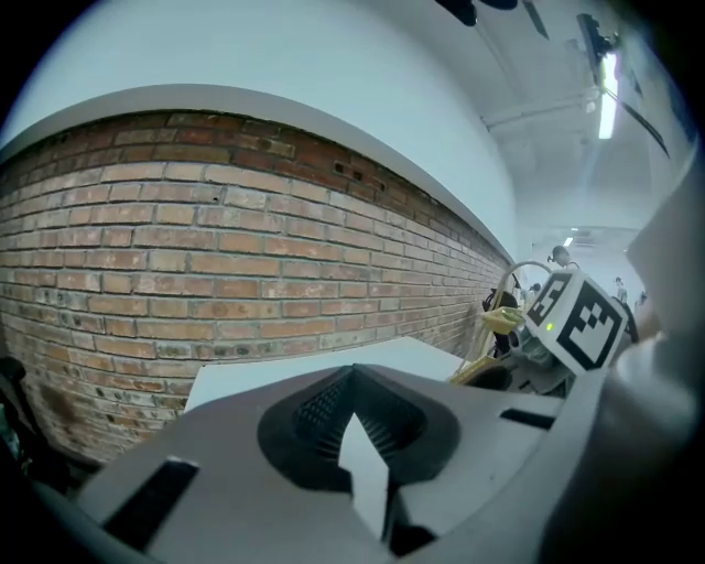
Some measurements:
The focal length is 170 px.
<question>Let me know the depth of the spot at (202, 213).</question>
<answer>approximately 315 mm</answer>
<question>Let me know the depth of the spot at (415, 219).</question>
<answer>approximately 720 mm</answer>
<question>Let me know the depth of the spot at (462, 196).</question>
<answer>approximately 699 mm</answer>
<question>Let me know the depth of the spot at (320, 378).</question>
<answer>approximately 90 mm</answer>
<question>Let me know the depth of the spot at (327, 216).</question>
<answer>approximately 498 mm</answer>
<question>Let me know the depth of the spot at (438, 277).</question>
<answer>approximately 870 mm</answer>
